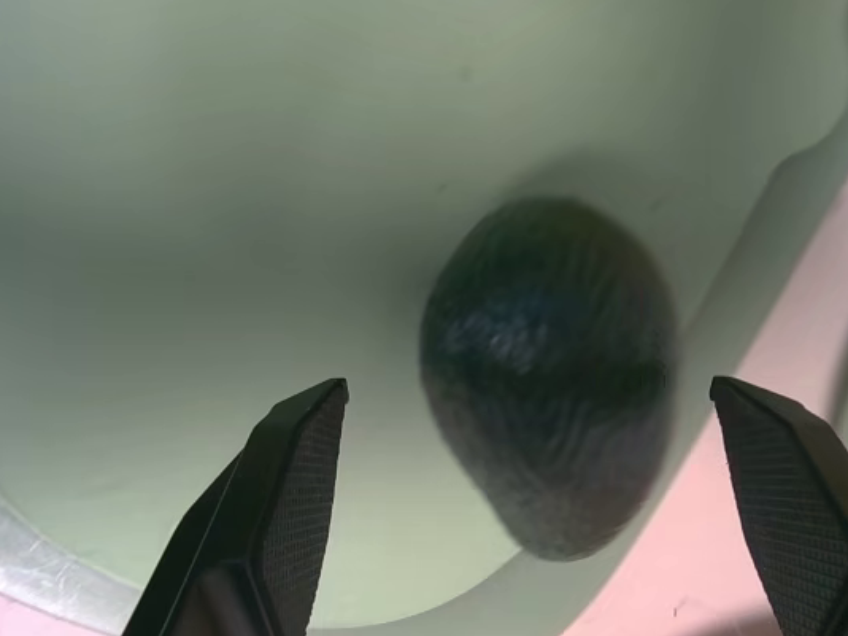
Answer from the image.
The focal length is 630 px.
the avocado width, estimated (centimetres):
6.3
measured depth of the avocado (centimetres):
12.6
